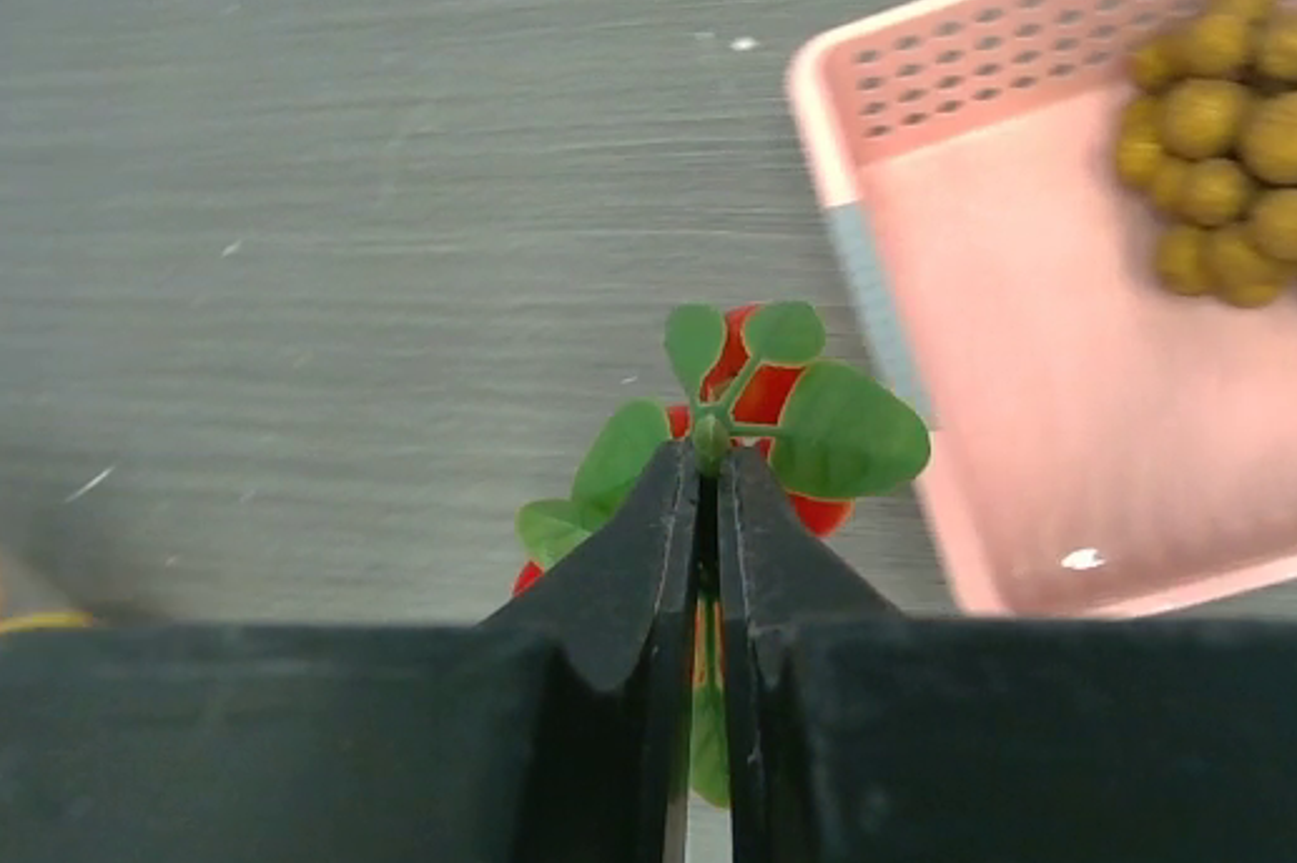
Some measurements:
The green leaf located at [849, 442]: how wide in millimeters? 24
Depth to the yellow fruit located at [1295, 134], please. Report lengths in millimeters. 289
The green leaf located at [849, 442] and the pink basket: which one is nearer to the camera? green leaf
